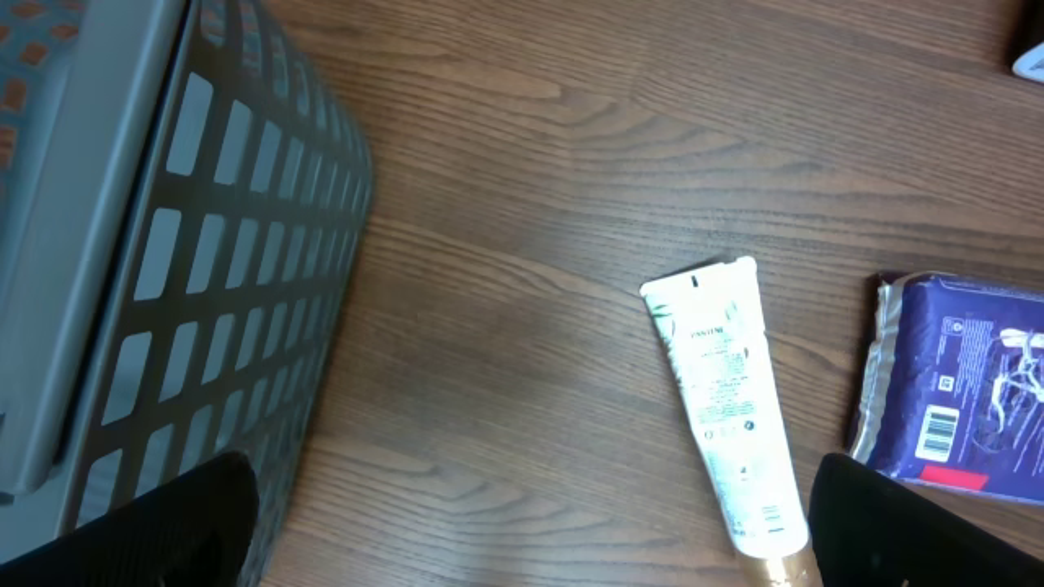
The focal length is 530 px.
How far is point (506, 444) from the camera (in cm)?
38.5
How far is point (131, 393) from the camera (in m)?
0.150
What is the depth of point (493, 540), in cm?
39.0
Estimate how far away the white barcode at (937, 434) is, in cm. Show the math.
Physical size ~ 3.4 cm
Opposite edges: (931, 461), (944, 407)
Apparent size = sqrt((944 - 931)**2 + (461 - 407)**2) = 56 px
Distance from the camera = focal length * physical size / apparent size = 530 * 3.4 / 56 = 32.2 cm
